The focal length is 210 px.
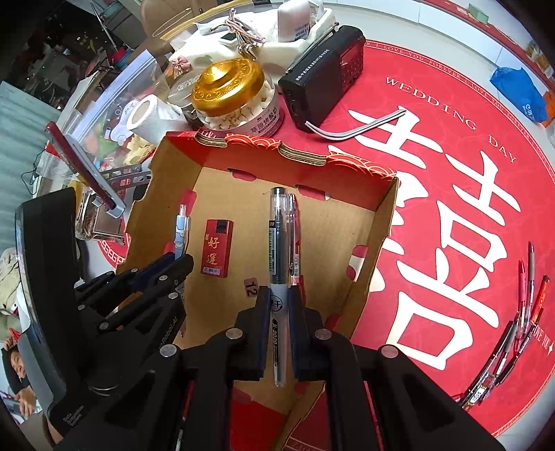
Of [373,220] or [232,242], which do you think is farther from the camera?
[232,242]

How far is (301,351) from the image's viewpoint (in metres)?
0.071

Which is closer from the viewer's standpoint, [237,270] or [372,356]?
[372,356]

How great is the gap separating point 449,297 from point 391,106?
0.253 meters

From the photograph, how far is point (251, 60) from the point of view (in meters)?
0.187

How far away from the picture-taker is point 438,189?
196 millimetres

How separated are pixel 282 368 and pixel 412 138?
28.1 cm

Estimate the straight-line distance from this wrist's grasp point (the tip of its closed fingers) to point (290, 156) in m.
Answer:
0.111

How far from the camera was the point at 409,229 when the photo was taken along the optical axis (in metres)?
0.202

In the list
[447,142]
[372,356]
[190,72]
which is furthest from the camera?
[190,72]

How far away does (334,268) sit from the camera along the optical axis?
218 mm

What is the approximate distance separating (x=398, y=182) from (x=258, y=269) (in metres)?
0.169

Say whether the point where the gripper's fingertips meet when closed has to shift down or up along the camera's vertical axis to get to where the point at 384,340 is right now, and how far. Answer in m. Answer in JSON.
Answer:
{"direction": "down", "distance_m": 0.077}

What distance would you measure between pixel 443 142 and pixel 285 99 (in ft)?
0.688

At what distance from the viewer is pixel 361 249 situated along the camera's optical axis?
0.212 meters

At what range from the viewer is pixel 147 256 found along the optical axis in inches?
9.22

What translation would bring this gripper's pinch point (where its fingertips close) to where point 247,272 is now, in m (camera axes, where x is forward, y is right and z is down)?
(0.112, -0.038, 0.005)

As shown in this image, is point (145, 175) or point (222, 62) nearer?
point (222, 62)

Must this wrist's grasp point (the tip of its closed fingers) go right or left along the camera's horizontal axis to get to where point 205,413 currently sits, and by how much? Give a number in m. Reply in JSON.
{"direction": "left", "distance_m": 0.021}

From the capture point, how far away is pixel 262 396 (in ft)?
0.707

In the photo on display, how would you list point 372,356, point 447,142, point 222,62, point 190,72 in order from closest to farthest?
point 372,356 < point 222,62 < point 447,142 < point 190,72

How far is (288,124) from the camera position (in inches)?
10.22

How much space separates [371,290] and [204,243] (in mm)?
200

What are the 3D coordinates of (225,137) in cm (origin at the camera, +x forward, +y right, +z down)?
(17.8, -5.0, -9.0)

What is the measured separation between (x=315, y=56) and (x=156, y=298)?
0.266 meters

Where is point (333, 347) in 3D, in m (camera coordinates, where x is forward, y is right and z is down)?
(0.068, 0.020, 0.040)

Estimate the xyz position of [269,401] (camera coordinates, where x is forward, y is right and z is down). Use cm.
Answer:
(21.2, -1.2, 21.0)
